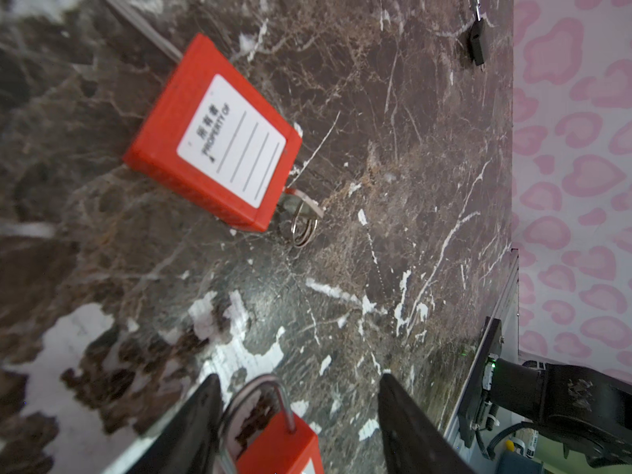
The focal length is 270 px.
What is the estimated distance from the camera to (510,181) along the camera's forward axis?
0.511 metres

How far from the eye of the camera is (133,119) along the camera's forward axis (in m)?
0.079

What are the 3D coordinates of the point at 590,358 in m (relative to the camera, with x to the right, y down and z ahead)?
(0.608, 0.253, 0.635)

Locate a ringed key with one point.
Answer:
[303, 225]

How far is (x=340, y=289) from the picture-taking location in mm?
161

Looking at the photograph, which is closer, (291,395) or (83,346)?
(83,346)

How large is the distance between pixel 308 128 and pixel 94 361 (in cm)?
12.0

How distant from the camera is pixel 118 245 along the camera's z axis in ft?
0.255

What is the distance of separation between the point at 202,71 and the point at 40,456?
0.360ft

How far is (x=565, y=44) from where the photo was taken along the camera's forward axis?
1.538ft

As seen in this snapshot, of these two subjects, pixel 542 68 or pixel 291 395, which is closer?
pixel 291 395

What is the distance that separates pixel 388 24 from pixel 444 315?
262 mm

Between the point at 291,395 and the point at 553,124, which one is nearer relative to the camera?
the point at 291,395

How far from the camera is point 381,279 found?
7.67 inches

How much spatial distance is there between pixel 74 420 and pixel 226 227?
0.071 metres

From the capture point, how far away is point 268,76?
113mm

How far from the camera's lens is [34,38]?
6.2cm

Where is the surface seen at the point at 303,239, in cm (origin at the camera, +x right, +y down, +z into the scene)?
(-0.7, 0.1, 13.3)
